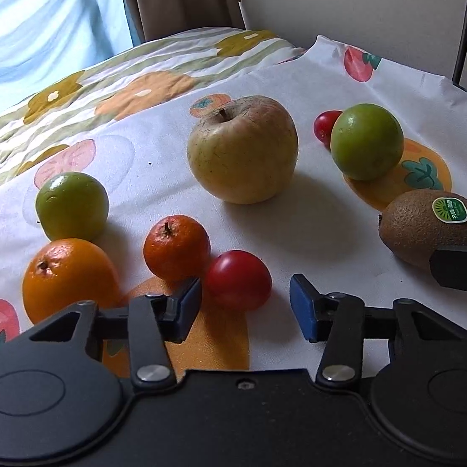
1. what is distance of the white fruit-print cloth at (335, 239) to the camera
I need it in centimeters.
18.3cm
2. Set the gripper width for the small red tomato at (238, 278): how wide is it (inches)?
1.3in
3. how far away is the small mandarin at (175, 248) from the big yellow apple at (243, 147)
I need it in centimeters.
6.7cm
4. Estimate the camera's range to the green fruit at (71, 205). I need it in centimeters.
18.5cm
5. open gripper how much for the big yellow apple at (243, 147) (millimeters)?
70mm
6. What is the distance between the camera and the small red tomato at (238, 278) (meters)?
0.148m
